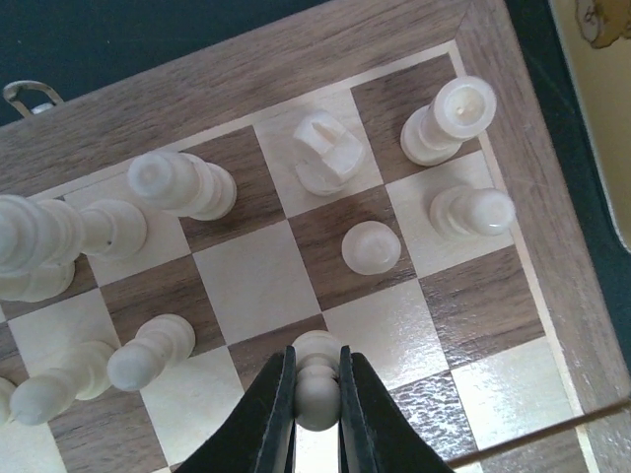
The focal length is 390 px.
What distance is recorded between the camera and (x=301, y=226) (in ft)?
0.38

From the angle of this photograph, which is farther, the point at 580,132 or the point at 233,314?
the point at 580,132

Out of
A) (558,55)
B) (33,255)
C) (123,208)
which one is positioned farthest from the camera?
(558,55)

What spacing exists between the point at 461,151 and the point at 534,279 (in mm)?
44

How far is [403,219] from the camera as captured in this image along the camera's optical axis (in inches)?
4.53

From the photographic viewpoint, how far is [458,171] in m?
0.11

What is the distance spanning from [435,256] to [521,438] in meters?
0.06

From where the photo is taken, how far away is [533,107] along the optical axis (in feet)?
0.37

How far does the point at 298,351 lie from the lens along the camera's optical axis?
97mm

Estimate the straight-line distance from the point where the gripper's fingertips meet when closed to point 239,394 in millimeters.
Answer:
36

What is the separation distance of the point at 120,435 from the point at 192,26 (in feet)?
0.46

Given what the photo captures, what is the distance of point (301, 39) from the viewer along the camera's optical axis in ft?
0.37

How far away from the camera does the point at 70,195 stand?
115 millimetres

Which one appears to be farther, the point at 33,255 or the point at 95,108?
the point at 95,108

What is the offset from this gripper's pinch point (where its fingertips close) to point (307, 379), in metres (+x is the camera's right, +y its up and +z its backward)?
(-0.003, 0.002, 0.011)

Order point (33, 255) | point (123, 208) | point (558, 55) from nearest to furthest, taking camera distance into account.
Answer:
point (33, 255) < point (123, 208) < point (558, 55)

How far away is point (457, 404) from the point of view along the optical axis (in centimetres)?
11.7

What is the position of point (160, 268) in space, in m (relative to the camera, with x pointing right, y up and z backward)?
(-0.047, -0.009, -0.116)

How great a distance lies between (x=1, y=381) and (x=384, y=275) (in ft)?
0.39

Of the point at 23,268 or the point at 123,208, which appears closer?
the point at 23,268

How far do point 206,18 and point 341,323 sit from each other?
0.12 m

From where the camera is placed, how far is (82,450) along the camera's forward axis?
0.391 feet

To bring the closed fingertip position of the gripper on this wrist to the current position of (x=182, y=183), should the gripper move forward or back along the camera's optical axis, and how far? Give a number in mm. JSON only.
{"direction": "back", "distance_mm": 18}

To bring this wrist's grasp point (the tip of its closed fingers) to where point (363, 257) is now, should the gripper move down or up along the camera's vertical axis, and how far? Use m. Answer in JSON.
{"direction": "up", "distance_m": 0.029}

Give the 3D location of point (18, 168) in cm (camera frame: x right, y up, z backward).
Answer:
(-9.0, 2.1, -11.5)

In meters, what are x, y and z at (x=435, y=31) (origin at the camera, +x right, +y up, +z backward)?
(0.034, 0.061, -0.112)
